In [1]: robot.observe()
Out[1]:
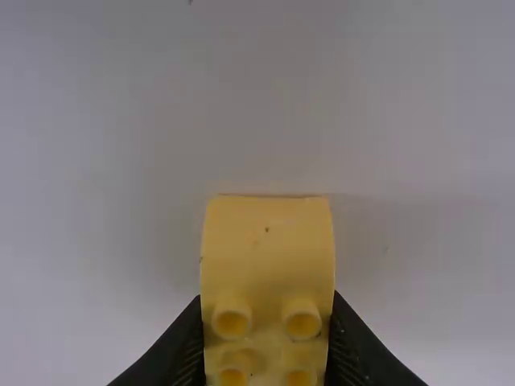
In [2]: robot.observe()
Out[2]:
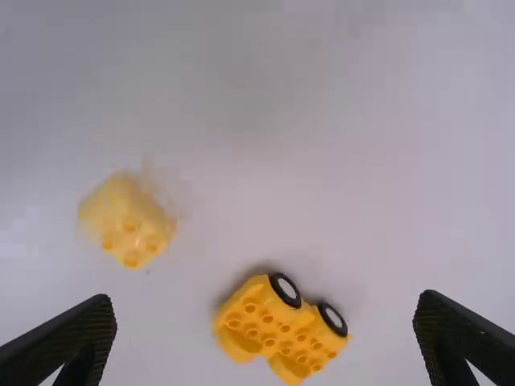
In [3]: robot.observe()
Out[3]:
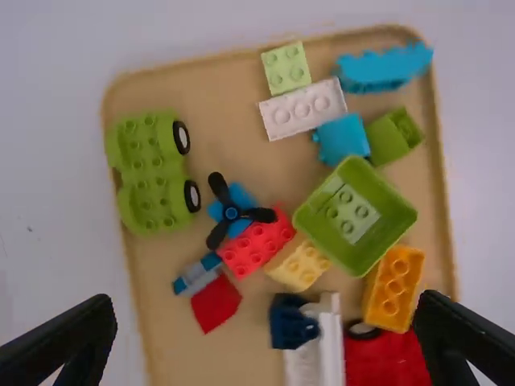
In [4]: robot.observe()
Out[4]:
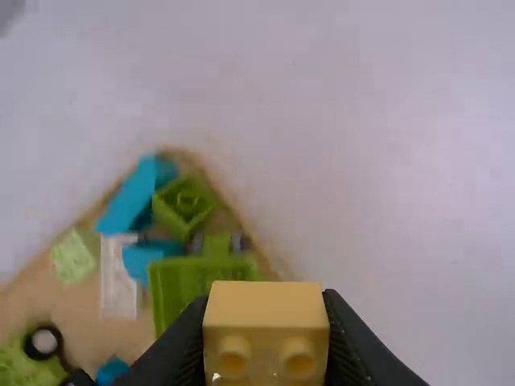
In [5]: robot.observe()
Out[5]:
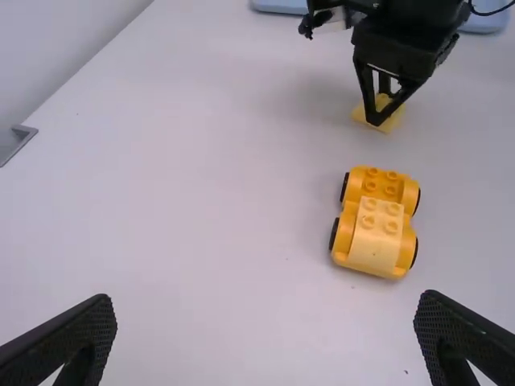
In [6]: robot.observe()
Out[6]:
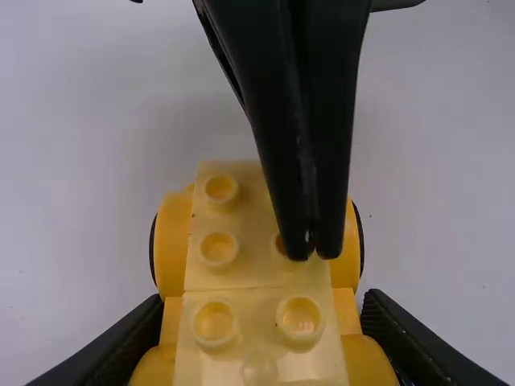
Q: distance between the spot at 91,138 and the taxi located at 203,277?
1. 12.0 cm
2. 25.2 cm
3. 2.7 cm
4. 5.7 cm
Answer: 1. 12.0 cm
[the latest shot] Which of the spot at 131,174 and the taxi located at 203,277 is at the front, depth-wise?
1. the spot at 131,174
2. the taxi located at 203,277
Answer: 2. the taxi located at 203,277
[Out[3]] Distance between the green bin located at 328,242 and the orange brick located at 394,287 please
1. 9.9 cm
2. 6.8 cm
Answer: 2. 6.8 cm
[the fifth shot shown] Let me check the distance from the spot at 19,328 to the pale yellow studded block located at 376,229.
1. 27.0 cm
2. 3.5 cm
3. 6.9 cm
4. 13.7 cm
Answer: 1. 27.0 cm
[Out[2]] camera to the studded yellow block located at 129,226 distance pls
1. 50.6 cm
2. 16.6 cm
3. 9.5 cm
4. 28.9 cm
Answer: 2. 16.6 cm
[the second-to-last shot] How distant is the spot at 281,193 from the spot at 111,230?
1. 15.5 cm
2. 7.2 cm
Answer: 1. 15.5 cm
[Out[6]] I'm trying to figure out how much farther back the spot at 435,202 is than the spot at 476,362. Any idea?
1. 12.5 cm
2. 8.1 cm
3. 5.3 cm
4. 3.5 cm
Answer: 4. 3.5 cm
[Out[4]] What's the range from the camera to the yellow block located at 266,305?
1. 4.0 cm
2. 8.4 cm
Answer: 2. 8.4 cm
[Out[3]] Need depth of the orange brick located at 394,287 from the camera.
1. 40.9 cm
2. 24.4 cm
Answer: 2. 24.4 cm
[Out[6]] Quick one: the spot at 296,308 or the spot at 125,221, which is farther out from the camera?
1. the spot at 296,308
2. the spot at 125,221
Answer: 2. the spot at 125,221
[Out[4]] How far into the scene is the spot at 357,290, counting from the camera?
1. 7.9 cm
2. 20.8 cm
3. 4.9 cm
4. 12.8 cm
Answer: 2. 20.8 cm
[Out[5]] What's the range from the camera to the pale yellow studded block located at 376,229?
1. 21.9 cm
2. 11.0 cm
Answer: 1. 21.9 cm
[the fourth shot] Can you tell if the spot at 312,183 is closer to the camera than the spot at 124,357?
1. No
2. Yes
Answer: 2. Yes
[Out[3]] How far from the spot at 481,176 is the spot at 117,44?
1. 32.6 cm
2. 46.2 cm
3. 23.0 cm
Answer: 1. 32.6 cm
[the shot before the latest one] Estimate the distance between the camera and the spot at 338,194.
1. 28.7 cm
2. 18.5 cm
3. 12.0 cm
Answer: 1. 28.7 cm
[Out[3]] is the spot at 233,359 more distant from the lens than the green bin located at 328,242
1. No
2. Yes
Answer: 2. Yes
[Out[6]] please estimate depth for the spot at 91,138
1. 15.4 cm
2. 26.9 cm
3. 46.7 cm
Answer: 1. 15.4 cm
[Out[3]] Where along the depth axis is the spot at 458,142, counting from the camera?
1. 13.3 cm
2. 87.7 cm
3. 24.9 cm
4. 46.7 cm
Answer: 3. 24.9 cm
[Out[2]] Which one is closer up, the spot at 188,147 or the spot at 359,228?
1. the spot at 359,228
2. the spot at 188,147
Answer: 2. the spot at 188,147
